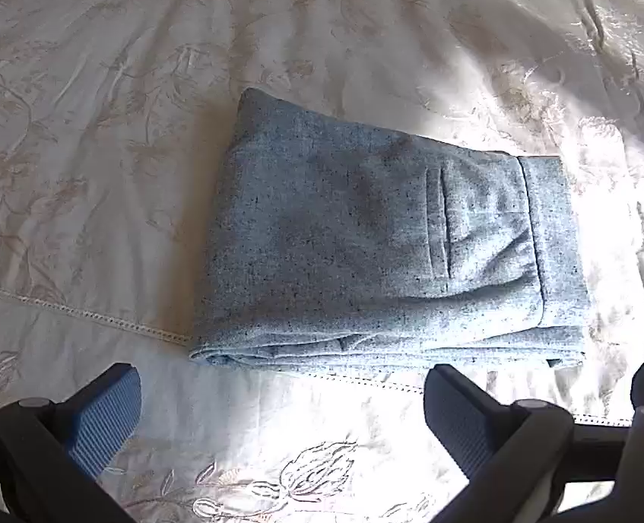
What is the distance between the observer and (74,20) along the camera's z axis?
2.121 ft

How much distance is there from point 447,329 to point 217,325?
0.491 ft

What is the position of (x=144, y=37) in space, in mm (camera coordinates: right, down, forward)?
(-209, -268, 618)

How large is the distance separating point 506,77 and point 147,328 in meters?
0.443

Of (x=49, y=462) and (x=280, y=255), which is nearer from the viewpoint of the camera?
(x=49, y=462)

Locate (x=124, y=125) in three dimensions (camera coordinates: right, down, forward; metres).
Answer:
(-0.196, -0.135, 0.529)

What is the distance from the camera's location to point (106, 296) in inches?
16.45

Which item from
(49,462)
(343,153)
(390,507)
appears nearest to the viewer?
(49,462)

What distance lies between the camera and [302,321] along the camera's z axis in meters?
0.362

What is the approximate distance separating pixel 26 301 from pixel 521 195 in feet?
1.335

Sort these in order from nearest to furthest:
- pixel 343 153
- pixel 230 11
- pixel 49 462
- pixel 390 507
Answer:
pixel 49 462 < pixel 390 507 < pixel 343 153 < pixel 230 11

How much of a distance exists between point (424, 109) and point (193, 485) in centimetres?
40.3

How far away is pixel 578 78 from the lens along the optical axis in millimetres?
567

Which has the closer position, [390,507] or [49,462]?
[49,462]

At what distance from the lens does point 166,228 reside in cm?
45.7

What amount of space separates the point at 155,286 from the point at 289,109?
19.5cm

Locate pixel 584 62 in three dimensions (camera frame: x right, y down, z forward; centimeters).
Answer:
(31.1, -22.8, 58.5)

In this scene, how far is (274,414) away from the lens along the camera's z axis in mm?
358

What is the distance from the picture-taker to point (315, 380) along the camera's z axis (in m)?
0.368

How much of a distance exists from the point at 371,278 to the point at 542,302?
122 mm

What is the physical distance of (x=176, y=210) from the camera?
467mm

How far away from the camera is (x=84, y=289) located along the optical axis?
42.0 centimetres

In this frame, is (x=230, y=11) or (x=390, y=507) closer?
(x=390, y=507)
